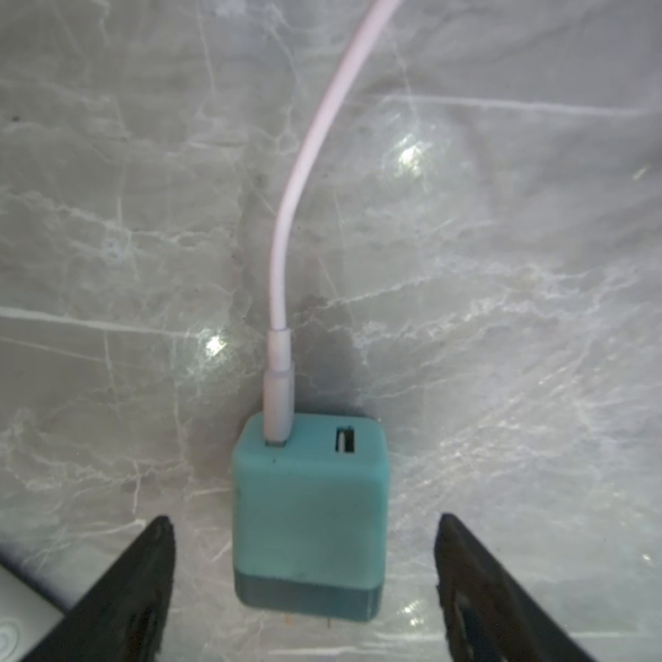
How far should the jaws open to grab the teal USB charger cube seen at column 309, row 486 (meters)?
My estimate is 0.039 m.
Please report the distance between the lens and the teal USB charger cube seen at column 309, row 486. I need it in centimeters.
9.3 cm from the camera.
